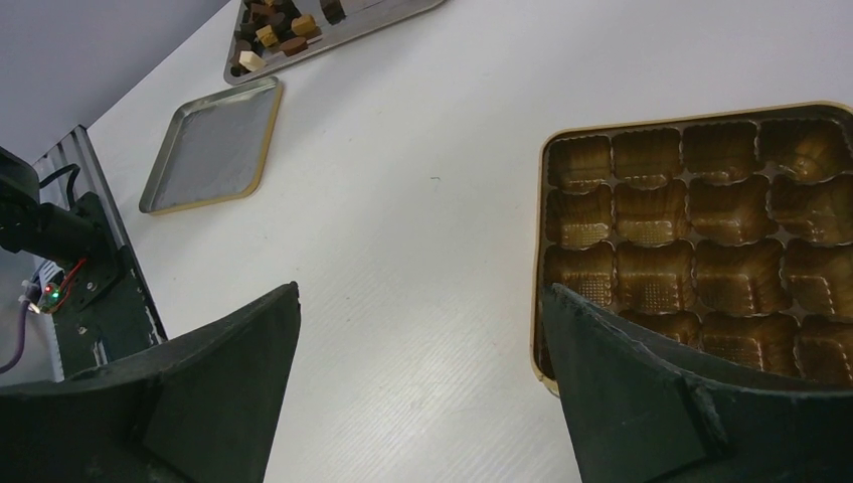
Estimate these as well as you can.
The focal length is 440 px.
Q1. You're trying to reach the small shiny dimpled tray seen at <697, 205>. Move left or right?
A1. Right.

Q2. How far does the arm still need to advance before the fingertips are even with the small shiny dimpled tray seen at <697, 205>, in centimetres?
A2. About 11.4 centimetres.

